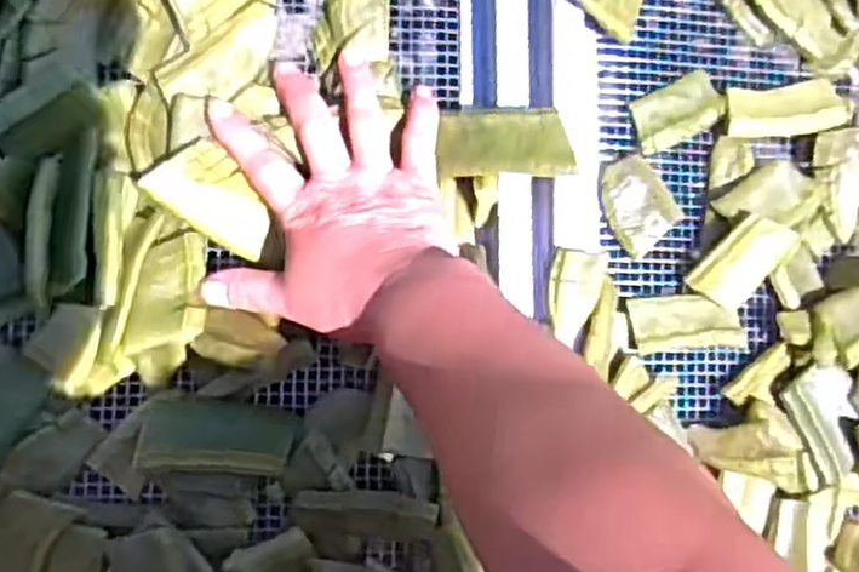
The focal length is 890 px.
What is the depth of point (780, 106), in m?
0.488
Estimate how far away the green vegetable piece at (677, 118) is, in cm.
49.0
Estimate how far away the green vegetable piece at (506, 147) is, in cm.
44.4
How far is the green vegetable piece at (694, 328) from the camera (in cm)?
47.9
